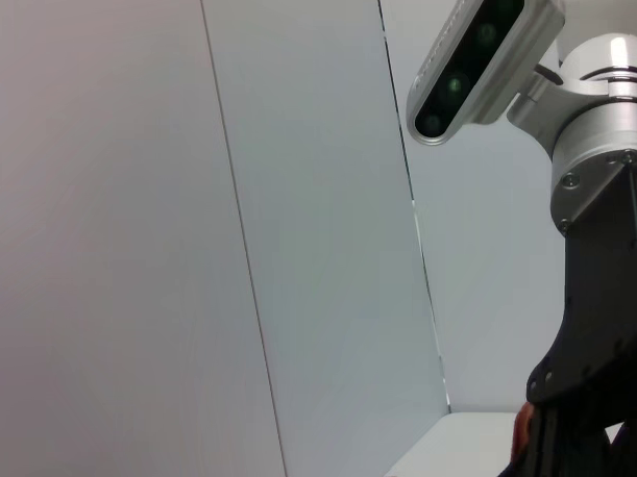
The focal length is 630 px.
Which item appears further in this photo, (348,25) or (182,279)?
(348,25)

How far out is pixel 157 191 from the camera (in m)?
0.554

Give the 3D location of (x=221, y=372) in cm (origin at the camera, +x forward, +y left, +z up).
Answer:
(59.2, 9.0, -12.5)

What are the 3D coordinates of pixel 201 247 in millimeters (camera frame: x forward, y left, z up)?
(590, 109, -8)

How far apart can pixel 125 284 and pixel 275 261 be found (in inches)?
7.95

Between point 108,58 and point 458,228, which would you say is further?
point 458,228

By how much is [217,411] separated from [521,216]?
1.677 feet

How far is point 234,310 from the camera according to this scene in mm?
617

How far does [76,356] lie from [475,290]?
0.613 metres

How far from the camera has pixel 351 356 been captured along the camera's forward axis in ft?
2.568

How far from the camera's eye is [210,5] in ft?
2.110

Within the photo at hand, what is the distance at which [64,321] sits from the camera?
463 millimetres

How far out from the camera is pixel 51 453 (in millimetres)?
443

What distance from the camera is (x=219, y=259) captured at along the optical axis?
60.7 cm

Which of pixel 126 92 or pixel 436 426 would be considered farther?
pixel 436 426

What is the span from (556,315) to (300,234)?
1.287ft

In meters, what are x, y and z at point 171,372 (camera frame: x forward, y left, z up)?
(0.542, 0.125, -0.115)

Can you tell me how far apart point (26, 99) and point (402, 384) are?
0.611m

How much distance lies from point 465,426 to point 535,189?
34.5cm

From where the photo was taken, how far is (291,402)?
67.7cm

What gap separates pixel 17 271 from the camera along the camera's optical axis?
43.7 centimetres
